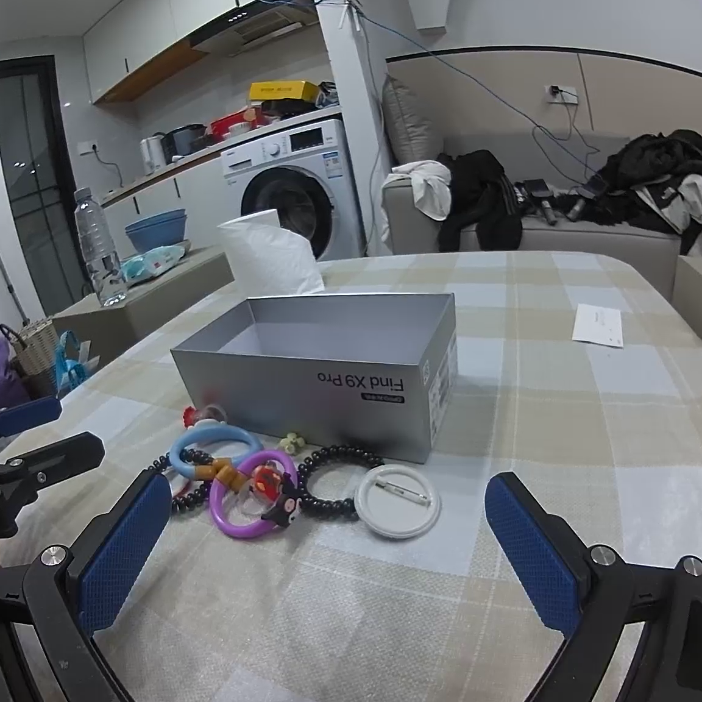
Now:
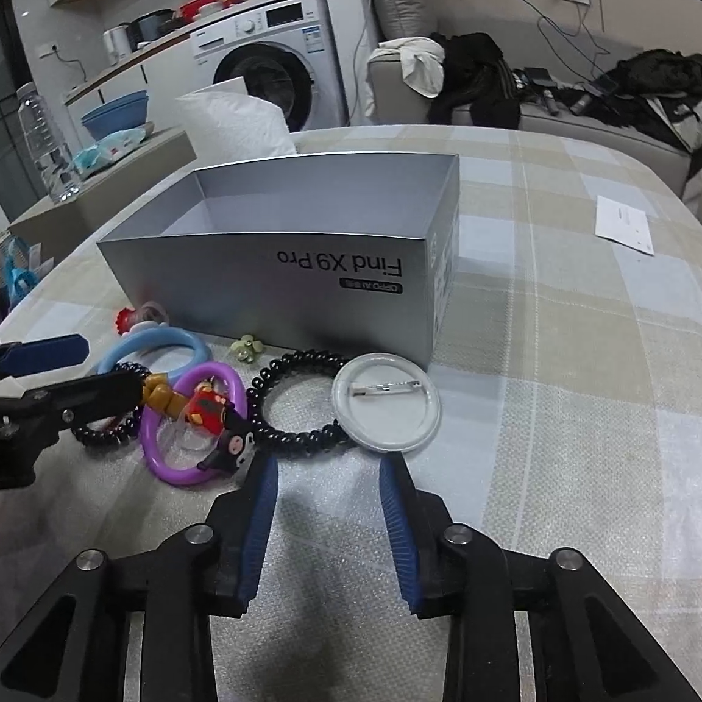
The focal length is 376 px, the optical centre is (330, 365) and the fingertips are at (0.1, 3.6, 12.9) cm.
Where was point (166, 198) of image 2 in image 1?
[223, 321]
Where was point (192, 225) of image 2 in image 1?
[246, 345]
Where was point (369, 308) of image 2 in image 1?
[382, 413]
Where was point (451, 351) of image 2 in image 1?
[446, 444]
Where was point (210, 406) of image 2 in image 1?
[270, 480]
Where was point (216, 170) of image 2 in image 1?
[264, 301]
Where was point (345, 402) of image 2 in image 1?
[364, 498]
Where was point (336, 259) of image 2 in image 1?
[358, 379]
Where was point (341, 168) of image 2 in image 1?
[362, 306]
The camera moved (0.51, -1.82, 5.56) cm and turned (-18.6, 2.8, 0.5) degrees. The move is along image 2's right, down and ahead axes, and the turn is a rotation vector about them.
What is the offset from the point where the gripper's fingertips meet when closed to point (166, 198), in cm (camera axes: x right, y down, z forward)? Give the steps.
Match in image 1: (223, 321)
Lens distortion: too large to triangulate
Estimated depth ≈ 21.5 cm
Right of the camera ≈ -11.0 cm
Down from the camera ≈ -11.0 cm
From the fingertips = (right, down, depth) - fingertips = (-11.0, -11.0, 21.5) - (0.1, 3.6, 12.9) = (-11.1, -14.6, 8.6) cm
Between the fingers? no
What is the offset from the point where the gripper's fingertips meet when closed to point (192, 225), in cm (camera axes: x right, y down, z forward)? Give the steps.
Match in image 1: (246, 345)
Lens distortion: too large to triangulate
Estimated depth ≈ 24.3 cm
Right of the camera ≈ -9.9 cm
Down from the camera ≈ -10.0 cm
From the fingertips = (right, down, depth) - fingertips = (-9.9, -10.0, 24.3) - (0.1, 3.6, 12.9) = (-10.0, -13.6, 11.4) cm
Between the fingers? no
